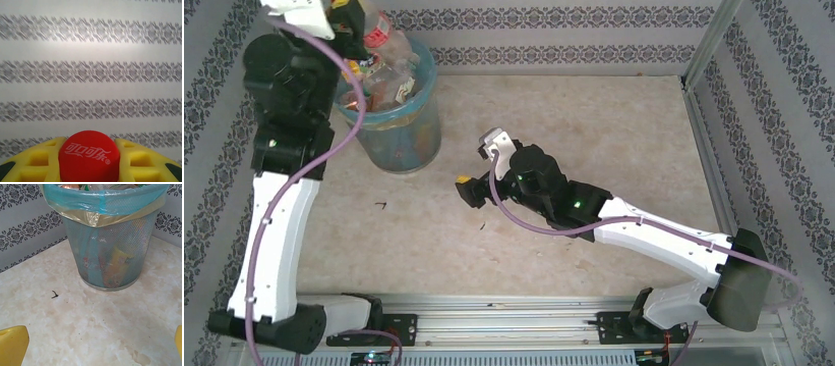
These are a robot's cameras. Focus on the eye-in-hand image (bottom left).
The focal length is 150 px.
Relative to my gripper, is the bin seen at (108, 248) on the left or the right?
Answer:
right
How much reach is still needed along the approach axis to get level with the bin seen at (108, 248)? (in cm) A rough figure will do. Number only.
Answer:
25
